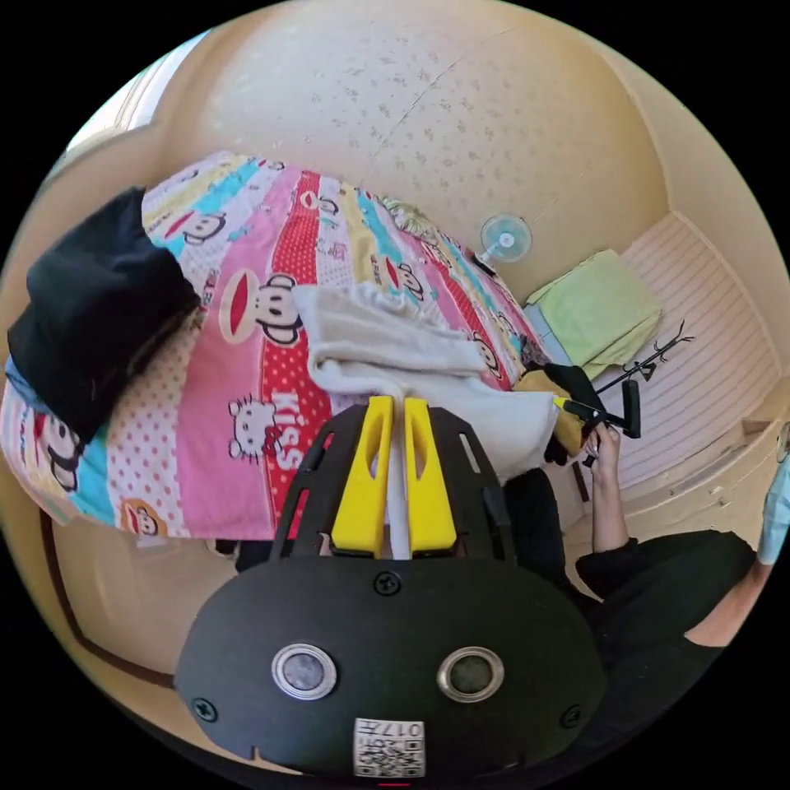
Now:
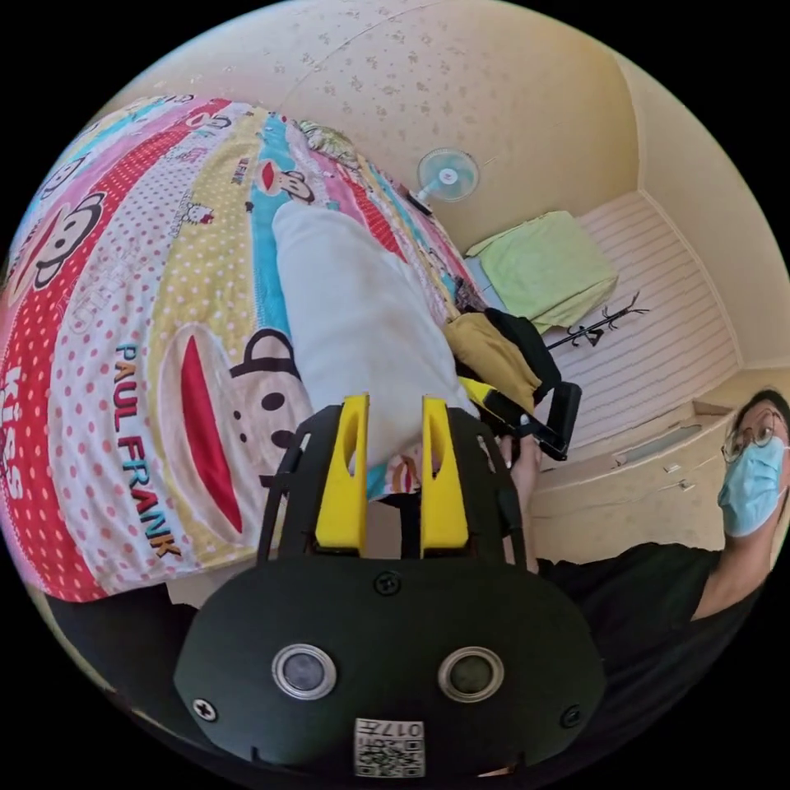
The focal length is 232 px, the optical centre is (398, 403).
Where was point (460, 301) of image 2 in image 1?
[525, 358]
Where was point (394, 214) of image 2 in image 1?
[470, 286]
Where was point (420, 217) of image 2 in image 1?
[487, 281]
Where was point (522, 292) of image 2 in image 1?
[579, 335]
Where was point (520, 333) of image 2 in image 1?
[569, 378]
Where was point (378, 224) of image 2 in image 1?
[463, 303]
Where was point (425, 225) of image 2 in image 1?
[492, 287]
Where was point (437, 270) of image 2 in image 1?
[506, 332]
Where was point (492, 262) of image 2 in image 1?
[551, 308]
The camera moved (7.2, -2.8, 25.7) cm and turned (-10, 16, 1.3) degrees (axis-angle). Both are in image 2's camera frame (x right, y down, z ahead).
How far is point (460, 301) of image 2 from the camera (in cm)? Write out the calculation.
Match in image 1: (525, 358)
Lens distortion: too large to triangulate
Depth by eye ≈ 74.8 cm
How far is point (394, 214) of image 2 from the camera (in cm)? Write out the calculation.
Match in image 1: (470, 286)
Lens distortion: too large to triangulate
Depth by eye ≈ 72.5 cm
